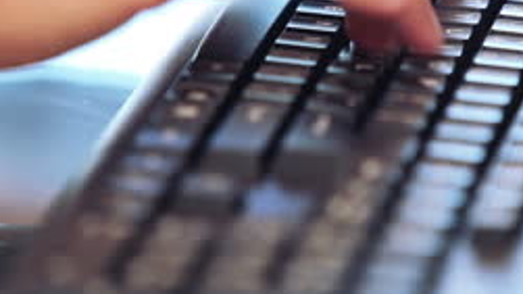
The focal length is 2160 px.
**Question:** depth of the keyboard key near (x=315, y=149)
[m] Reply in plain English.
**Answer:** The distance from the camera to the keyboard key near (x=315, y=149) is 0.619 m.

